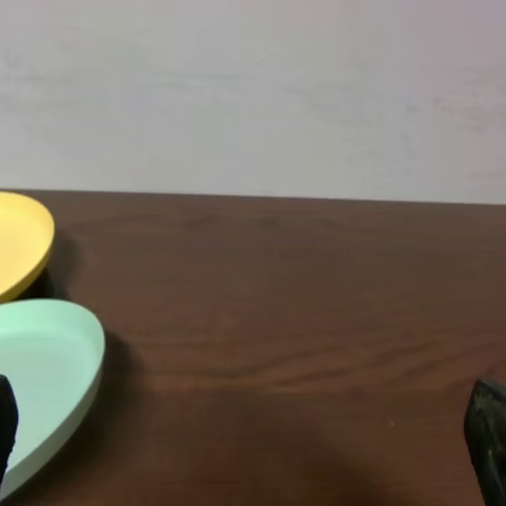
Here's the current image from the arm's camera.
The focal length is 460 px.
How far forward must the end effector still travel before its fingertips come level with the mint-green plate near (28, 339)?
19.6 cm.
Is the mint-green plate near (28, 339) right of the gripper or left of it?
Should be left.
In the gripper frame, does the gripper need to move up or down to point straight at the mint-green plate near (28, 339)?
Go down.
